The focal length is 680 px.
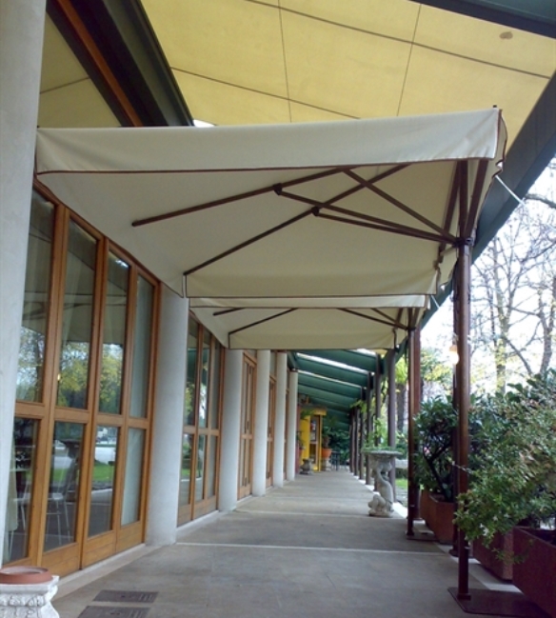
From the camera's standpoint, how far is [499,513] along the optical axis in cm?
381

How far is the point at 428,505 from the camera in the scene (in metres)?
8.28

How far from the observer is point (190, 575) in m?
4.98

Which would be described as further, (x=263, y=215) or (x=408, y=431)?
(x=408, y=431)

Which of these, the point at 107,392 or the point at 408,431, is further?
the point at 408,431

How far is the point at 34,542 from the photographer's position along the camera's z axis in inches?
157

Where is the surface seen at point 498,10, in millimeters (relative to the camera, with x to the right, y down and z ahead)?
(1419, -1918, 4363)

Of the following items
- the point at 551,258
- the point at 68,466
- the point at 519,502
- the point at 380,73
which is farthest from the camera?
the point at 551,258

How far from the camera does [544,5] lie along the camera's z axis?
431 centimetres

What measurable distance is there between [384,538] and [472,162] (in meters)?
4.70

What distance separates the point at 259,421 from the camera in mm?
12656

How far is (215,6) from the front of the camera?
18.0ft

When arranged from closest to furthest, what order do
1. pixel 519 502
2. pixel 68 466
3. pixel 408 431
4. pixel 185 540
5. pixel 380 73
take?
pixel 519 502 → pixel 68 466 → pixel 380 73 → pixel 185 540 → pixel 408 431

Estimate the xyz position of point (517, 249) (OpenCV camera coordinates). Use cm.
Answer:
(503, -126, 1423)

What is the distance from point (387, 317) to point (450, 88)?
11.6 feet

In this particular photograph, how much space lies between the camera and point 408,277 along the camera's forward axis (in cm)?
622

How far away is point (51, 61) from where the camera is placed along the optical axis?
4.28m

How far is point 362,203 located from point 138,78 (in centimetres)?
202

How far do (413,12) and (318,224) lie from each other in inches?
65.7

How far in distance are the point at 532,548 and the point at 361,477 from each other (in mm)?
17611

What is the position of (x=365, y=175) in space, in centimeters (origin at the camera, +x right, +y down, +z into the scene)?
(61, -94, 476)

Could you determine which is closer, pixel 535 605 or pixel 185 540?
pixel 535 605

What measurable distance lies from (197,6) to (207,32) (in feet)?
1.20
